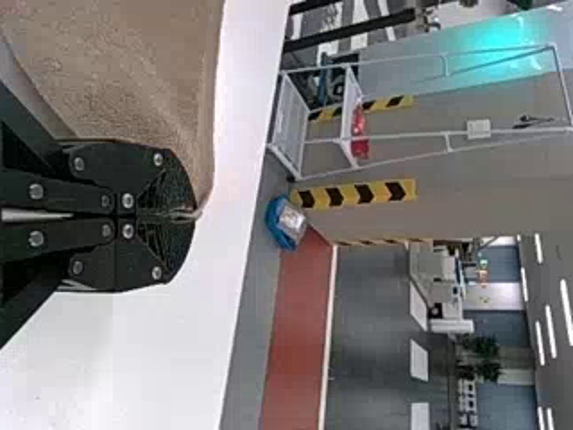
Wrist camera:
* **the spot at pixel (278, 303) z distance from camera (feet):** 8
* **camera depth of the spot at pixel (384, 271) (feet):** 15
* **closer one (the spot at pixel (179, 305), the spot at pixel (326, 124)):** spot at pixel (179, 305)
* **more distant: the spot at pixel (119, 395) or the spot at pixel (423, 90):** spot at pixel (423, 90)
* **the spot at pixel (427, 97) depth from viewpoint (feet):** 8
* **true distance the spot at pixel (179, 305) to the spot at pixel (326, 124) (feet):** 8
